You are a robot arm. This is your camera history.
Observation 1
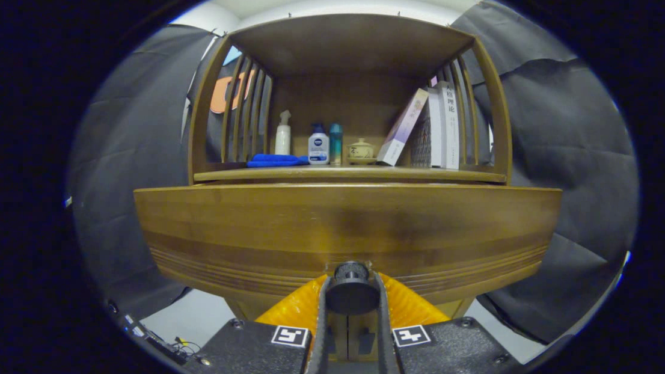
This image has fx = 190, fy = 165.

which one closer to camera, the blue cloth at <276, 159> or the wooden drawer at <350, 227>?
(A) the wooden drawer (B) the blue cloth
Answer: A
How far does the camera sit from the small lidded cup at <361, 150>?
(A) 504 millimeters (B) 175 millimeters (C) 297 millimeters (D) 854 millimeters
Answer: A
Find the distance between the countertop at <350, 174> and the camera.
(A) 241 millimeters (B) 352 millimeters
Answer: A
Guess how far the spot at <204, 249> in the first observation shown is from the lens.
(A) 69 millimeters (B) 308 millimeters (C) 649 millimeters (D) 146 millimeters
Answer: D
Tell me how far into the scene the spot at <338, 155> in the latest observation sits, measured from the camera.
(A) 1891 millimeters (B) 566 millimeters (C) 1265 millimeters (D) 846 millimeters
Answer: B
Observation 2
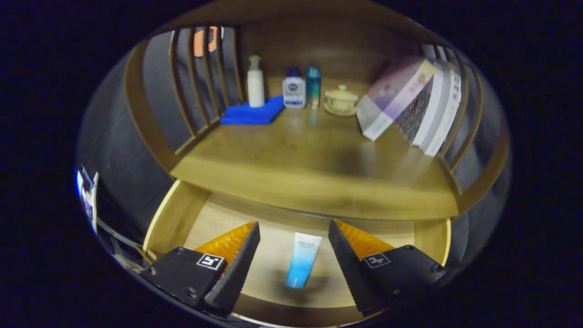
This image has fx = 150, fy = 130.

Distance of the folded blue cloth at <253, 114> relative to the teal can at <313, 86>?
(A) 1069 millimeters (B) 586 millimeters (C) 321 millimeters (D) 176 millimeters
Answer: D
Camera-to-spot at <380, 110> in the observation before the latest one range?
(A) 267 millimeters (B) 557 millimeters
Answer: B
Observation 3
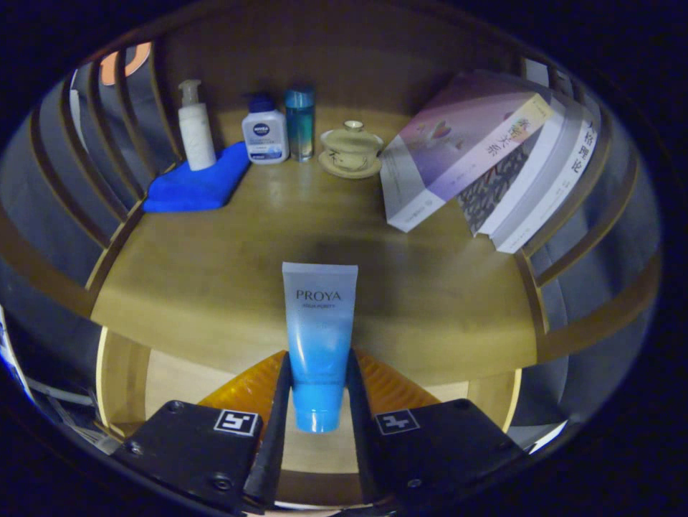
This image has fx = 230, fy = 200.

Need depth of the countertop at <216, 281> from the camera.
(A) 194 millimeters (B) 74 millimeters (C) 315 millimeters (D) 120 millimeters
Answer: A
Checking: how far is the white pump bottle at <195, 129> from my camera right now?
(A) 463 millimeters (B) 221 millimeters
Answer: B
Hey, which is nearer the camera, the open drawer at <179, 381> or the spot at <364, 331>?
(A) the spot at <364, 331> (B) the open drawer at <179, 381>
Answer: A
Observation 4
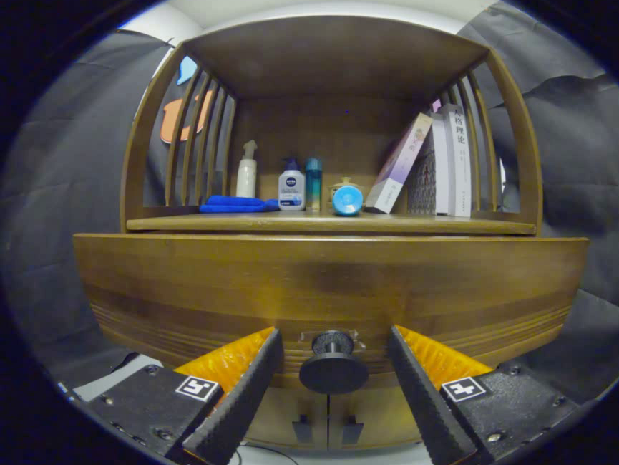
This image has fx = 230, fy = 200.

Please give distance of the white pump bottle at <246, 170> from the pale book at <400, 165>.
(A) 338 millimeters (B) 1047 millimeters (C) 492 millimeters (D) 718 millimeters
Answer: A
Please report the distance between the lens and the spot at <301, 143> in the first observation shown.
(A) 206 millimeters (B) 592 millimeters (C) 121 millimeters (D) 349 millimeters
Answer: B
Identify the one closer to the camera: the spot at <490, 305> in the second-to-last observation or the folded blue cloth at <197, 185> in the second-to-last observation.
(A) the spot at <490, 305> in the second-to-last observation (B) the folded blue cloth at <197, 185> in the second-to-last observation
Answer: A
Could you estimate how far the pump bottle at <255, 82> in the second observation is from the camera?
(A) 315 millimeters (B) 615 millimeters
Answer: A
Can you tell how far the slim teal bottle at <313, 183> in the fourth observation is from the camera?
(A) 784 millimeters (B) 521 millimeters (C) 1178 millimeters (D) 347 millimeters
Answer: B
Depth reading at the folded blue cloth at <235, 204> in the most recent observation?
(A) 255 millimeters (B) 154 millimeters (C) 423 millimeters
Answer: C
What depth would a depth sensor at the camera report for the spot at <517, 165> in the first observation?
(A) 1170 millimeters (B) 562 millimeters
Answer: B
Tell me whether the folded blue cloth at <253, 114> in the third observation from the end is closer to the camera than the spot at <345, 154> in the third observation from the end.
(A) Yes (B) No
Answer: B
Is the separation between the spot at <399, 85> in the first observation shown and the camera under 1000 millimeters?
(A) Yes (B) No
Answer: A
